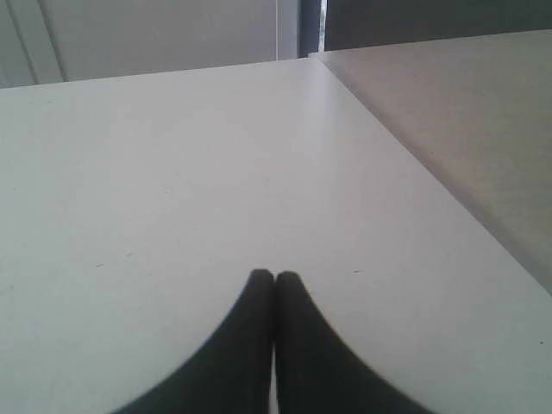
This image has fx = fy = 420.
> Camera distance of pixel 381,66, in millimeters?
700 mm.
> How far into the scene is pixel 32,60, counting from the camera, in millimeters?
843 mm.
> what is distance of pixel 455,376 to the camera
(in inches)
10 in.
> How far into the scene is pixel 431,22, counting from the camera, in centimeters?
92 cm.
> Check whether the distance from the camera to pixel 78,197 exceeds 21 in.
Nope.
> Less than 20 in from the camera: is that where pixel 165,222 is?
Yep.
